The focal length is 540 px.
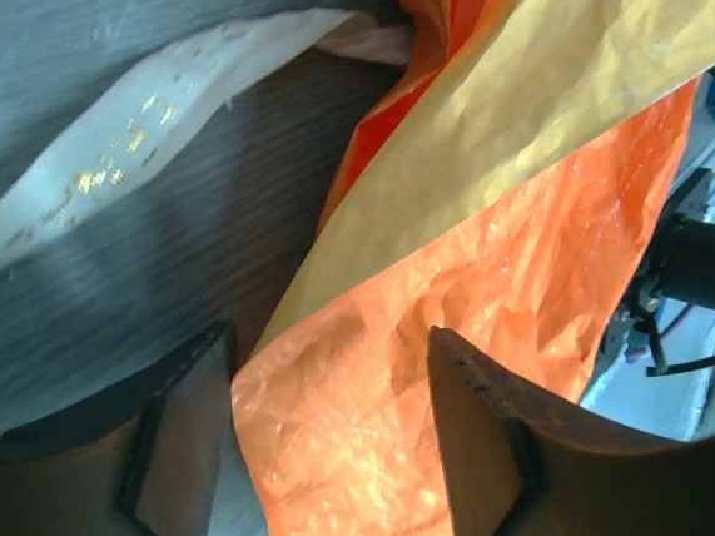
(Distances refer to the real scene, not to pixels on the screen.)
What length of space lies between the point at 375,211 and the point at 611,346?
1.162ft

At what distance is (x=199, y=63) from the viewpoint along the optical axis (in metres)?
0.118

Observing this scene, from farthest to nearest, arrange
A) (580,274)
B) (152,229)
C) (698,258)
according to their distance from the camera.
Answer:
(698,258) → (580,274) → (152,229)

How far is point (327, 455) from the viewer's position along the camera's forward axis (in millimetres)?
163

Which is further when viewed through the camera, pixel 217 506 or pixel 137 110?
pixel 217 506

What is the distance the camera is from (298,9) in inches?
5.67

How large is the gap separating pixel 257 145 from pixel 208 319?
0.050m

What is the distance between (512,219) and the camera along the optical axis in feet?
0.559

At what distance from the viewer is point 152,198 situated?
0.128m

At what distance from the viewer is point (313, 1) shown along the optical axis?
14.7cm

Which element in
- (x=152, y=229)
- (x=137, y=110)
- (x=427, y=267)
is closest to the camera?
(x=137, y=110)

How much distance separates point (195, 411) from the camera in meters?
0.108

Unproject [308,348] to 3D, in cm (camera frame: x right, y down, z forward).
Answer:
(-1.4, 2.2, 15.0)

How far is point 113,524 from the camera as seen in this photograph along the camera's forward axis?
6.9 centimetres

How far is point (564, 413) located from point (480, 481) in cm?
2.1

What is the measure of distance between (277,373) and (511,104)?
9.2 centimetres

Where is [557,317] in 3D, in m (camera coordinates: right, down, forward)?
(0.071, 0.018, 0.195)

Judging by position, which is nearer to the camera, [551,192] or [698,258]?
[551,192]

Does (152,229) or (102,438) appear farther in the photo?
(152,229)

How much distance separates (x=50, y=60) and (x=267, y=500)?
0.423ft

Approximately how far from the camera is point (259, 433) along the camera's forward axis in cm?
15.5

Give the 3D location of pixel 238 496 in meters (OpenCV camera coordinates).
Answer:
(-0.040, 0.076, 0.178)

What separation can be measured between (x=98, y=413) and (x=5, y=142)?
0.059m
